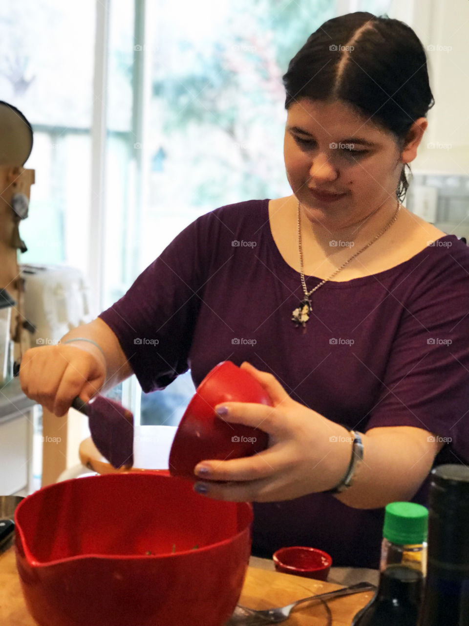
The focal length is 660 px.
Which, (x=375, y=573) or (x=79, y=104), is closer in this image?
(x=375, y=573)

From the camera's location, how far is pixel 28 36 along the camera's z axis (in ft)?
8.82

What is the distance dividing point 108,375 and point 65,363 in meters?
0.14

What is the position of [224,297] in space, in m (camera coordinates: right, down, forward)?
(-0.02, -0.03, 1.07)

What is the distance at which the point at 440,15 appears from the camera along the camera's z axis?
2.05 metres

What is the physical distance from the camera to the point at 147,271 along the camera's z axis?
1089 mm

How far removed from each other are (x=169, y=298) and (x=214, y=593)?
0.59 metres

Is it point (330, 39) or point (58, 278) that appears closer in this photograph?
point (330, 39)

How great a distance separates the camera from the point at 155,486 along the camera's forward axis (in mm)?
720

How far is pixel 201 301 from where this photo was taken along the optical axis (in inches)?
43.3

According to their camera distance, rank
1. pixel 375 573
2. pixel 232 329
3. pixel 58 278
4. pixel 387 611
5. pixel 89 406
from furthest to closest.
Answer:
pixel 58 278 → pixel 232 329 → pixel 375 573 → pixel 89 406 → pixel 387 611

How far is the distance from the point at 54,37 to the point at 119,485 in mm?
2474

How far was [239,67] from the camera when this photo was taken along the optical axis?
2.80m

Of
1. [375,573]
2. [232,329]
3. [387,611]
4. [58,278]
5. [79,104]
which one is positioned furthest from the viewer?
[79,104]

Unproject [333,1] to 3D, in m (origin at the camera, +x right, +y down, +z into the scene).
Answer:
(0.40, -1.25, 2.65)

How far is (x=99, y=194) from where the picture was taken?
9.30ft

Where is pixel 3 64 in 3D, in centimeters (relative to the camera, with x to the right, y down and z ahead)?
(-94, -101, 268)

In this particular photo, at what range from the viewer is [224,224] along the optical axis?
1116 mm

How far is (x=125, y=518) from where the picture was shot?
0.72 metres

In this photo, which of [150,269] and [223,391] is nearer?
[223,391]

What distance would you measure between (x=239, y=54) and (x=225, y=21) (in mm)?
148

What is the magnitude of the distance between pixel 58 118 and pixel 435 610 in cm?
271

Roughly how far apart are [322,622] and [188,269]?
2.01ft
